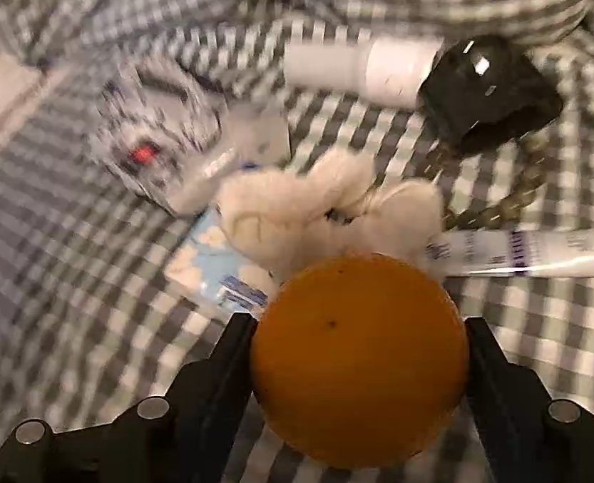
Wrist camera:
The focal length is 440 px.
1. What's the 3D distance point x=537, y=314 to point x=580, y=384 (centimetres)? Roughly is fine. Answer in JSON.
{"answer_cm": 4}
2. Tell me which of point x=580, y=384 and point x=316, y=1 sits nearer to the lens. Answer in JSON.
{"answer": "point x=580, y=384"}
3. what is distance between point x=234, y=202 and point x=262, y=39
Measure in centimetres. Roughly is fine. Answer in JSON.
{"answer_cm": 22}
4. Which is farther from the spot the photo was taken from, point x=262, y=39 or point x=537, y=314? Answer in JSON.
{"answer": "point x=262, y=39"}
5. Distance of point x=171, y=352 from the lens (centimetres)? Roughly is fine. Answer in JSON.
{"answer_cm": 19}
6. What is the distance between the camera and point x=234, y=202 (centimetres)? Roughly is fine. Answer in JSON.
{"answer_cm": 16}
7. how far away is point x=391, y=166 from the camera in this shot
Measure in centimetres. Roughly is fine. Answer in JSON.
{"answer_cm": 23}
